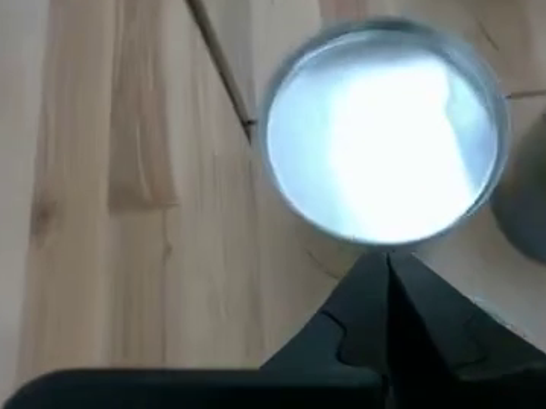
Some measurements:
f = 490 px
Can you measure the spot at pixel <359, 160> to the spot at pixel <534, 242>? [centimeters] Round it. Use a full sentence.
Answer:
The spot at pixel <359, 160> and the spot at pixel <534, 242> are 13 centimeters apart.
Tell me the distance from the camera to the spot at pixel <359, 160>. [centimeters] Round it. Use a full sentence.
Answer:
From where the picture was taken, the spot at pixel <359, 160> is about 13 centimeters away.
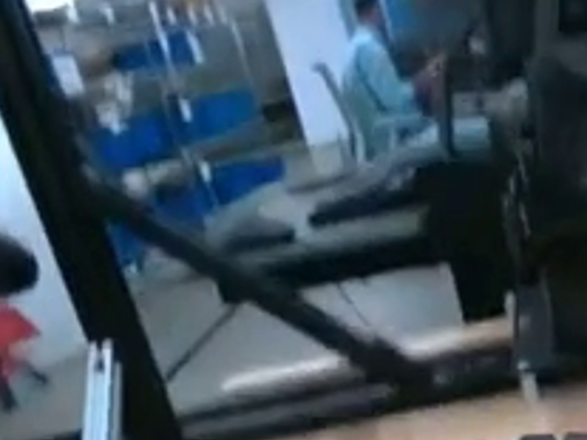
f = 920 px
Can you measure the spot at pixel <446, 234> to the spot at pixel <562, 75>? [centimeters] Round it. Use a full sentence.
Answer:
The spot at pixel <446, 234> and the spot at pixel <562, 75> are 62 centimeters apart.
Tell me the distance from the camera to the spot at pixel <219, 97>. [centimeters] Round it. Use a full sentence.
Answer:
From where the picture was taken, the spot at pixel <219, 97> is about 477 centimeters away.
